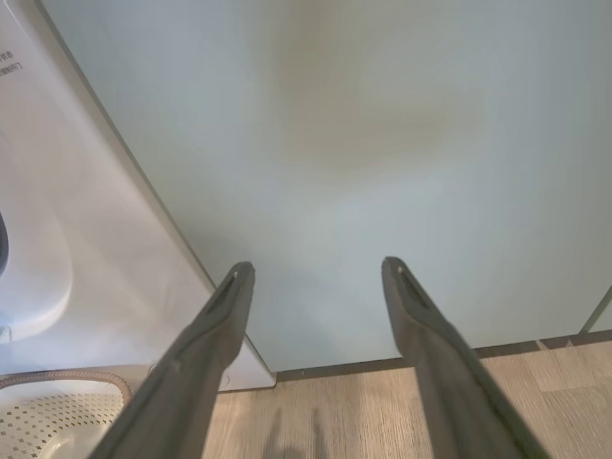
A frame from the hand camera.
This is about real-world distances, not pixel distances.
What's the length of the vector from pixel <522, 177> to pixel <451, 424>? 229 mm
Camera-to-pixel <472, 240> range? 272 mm
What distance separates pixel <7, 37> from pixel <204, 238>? 172 mm
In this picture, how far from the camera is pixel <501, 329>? 377 mm
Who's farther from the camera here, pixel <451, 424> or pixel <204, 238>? pixel <204, 238>
